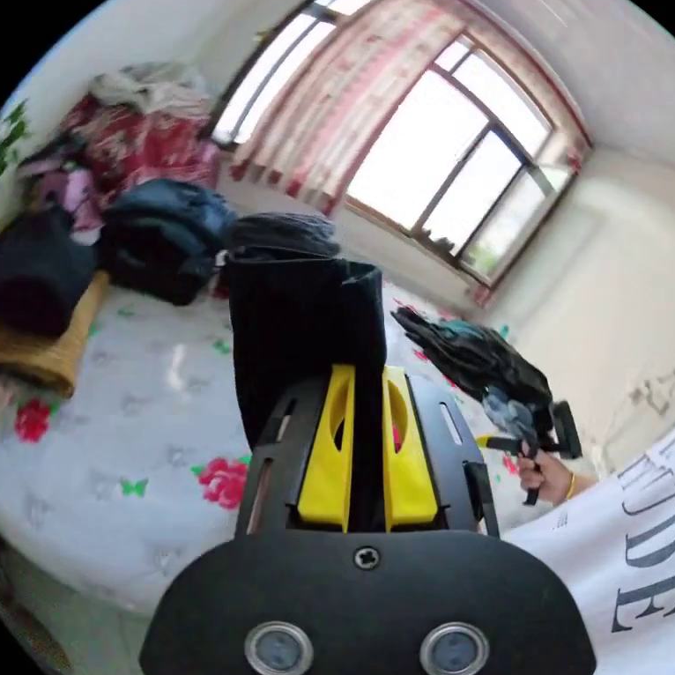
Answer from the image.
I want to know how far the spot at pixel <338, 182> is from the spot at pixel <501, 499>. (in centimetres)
Approx. 226.1 centimetres.
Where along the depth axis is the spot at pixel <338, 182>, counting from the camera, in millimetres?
Approx. 1863 millimetres.
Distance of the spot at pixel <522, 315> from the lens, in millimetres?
Approx. 2048 millimetres.
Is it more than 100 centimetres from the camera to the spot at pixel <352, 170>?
Yes.
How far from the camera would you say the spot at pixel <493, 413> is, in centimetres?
Approx. 92.6 centimetres.
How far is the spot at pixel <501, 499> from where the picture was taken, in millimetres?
Approx. 511 millimetres.
